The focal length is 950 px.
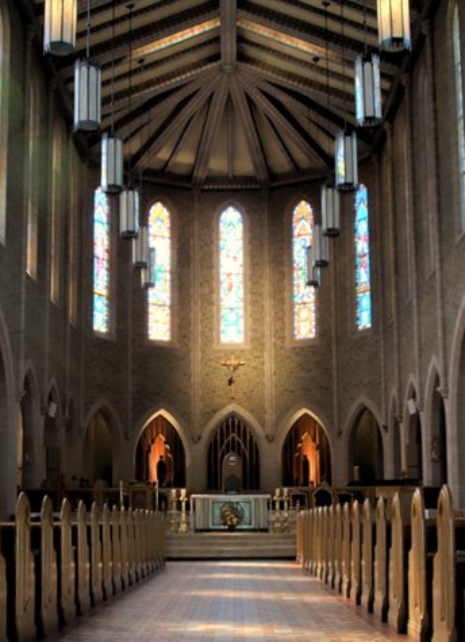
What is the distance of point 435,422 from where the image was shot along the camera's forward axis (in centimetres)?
1930

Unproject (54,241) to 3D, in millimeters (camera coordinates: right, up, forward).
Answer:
(-4083, 1820, 21957)

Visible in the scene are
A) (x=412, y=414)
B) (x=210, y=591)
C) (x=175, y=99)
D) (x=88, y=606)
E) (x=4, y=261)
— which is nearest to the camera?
(x=88, y=606)

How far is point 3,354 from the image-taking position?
681 inches

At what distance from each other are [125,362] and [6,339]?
9340mm

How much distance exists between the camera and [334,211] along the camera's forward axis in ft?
59.3

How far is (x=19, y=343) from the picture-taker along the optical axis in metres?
17.9

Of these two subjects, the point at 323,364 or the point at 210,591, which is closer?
the point at 210,591

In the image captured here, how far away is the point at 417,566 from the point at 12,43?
14403 millimetres

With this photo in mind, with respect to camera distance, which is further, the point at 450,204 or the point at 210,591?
the point at 450,204

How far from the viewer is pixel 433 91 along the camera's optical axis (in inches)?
738

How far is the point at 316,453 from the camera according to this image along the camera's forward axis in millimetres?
27492

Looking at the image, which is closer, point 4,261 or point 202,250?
point 4,261

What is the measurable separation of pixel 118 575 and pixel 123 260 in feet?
54.7

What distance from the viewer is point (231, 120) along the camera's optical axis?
1075 inches

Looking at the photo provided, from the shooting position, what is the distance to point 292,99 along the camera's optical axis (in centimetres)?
2575

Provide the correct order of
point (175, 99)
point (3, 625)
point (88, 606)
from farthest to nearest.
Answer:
point (175, 99) > point (88, 606) > point (3, 625)

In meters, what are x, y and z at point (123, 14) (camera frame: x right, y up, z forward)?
(-2.28, 6.40, 20.34)

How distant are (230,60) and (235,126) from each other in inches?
137

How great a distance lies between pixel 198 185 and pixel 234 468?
28.1ft

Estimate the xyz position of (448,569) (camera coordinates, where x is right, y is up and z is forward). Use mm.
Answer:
(1320, -1522, 5736)

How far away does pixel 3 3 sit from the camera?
17211 mm

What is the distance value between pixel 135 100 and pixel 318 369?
8.87m
